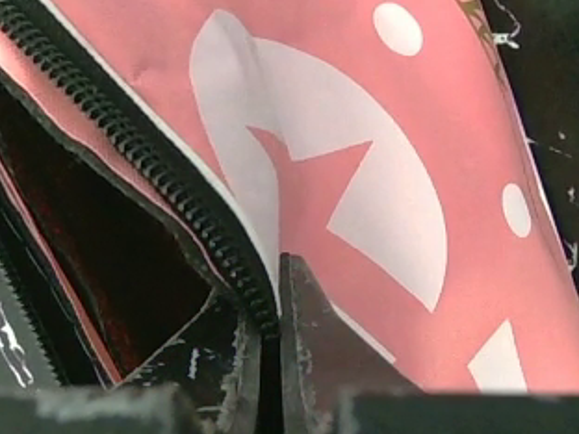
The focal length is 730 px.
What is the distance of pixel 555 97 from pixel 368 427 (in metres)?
0.258

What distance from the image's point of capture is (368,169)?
0.169m

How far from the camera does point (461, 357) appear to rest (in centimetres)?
18.3

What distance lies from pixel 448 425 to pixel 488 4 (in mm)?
267

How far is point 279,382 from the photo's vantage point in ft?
0.304

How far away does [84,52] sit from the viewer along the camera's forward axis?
105 millimetres

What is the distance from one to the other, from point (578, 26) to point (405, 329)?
0.152 meters

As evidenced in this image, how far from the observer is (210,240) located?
108 millimetres

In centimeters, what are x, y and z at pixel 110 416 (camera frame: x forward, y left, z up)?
(3.4, 0.8, -0.9)

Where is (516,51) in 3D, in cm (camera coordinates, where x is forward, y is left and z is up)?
(27.3, -8.6, 6.3)

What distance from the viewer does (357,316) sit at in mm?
162

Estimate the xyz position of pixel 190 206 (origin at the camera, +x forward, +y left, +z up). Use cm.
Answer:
(10.6, 1.4, 0.2)

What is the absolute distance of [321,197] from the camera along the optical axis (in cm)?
15.9

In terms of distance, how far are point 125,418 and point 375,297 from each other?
13.5 cm

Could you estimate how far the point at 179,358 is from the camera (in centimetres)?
9.3

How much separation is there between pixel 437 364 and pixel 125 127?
4.15 inches

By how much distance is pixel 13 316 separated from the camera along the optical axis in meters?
0.448
